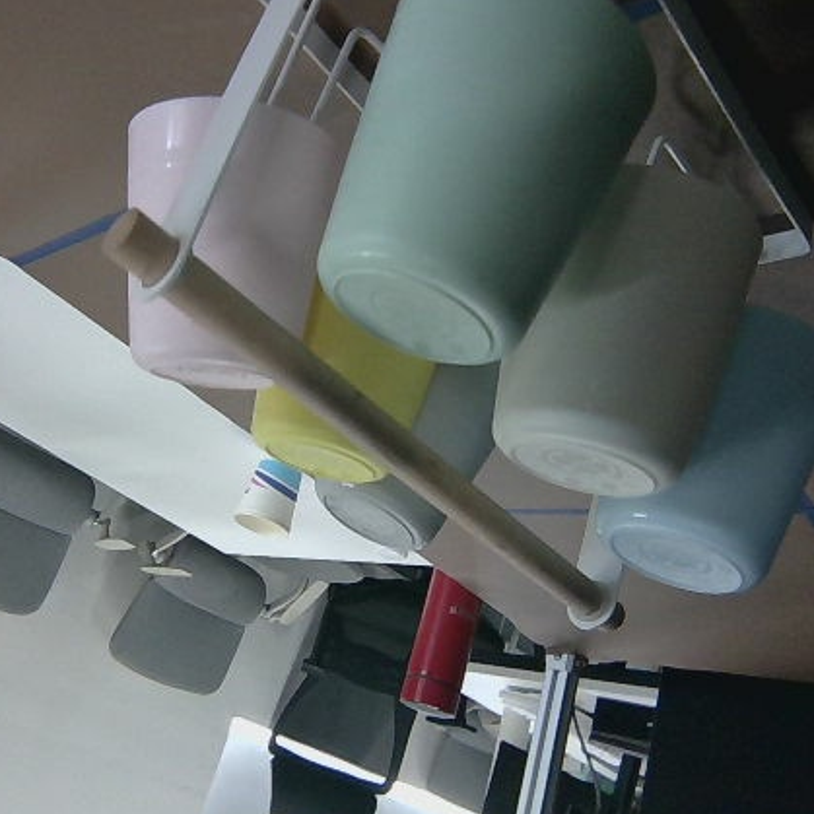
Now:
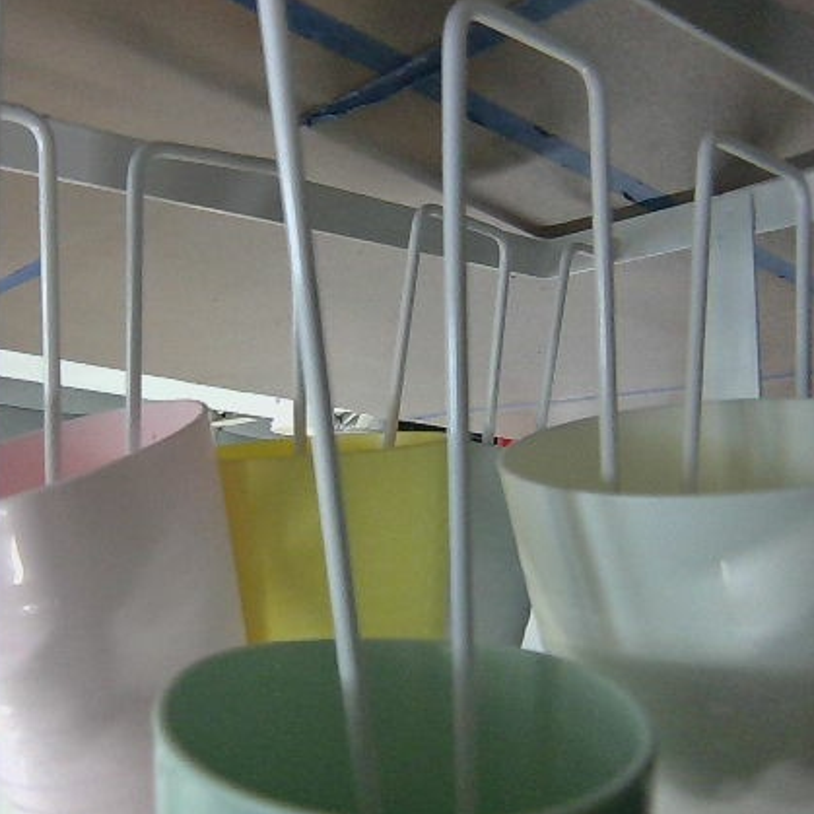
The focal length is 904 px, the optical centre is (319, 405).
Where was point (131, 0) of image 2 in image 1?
out of view
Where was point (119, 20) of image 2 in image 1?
out of view
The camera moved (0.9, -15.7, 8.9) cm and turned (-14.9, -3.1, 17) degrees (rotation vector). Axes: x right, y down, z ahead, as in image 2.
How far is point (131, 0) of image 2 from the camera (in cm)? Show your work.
In image 1: out of view, so can't triangulate
Depth by eye ≈ 19.0 cm
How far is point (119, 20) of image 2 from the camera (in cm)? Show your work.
In image 1: out of view, so can't triangulate
Depth by eye ≈ 19.8 cm
